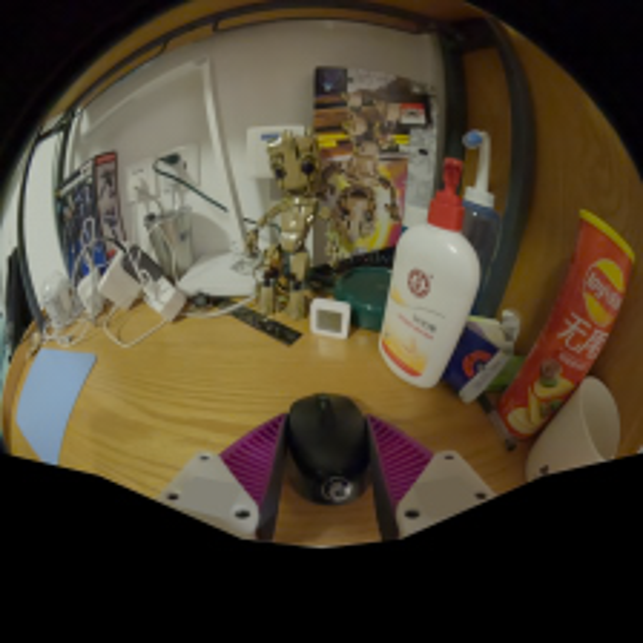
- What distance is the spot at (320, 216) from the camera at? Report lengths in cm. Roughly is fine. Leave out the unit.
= 32
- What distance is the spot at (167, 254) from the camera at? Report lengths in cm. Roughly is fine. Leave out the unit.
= 35
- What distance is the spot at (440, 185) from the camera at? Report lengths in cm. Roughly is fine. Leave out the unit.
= 35
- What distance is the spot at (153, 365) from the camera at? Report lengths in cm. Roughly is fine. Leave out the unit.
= 24
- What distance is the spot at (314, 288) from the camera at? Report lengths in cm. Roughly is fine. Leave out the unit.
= 37
